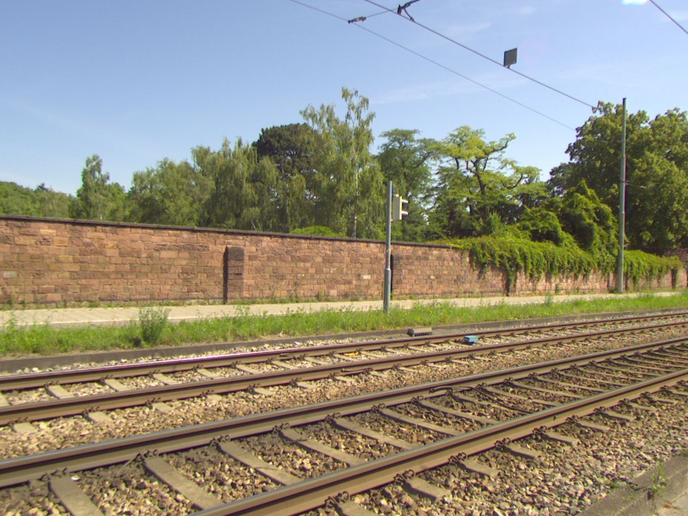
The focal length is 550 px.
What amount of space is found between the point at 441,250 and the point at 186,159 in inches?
1972

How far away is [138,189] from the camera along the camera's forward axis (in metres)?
63.3

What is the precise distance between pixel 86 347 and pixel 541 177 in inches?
1994

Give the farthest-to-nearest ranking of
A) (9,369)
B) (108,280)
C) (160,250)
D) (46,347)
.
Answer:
1. (160,250)
2. (108,280)
3. (46,347)
4. (9,369)

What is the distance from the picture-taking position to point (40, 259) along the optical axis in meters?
12.5

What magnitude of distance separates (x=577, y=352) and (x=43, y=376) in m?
8.81

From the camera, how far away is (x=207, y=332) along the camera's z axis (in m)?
9.28

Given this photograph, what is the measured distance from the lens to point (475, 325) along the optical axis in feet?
45.3

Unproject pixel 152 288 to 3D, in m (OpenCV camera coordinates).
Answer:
(-5.01, 0.76, 14.31)

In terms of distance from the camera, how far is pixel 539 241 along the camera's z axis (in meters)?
27.7

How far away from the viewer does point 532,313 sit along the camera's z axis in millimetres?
16062

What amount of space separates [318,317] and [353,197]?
27.4 meters

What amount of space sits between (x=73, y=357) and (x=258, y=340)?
304cm

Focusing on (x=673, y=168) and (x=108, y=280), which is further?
(x=673, y=168)

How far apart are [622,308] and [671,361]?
10.9 meters

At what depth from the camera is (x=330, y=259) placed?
18.5 m

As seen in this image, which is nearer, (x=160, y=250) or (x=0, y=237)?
(x=0, y=237)

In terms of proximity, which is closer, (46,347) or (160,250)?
(46,347)

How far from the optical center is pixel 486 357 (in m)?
9.48

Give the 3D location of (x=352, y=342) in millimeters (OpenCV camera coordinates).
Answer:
(152, 1463, 9890)

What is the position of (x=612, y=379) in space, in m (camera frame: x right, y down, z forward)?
(3.90, 1.69, 8.15)

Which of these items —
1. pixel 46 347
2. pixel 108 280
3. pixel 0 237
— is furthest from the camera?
pixel 108 280

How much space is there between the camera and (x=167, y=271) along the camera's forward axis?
14.6m
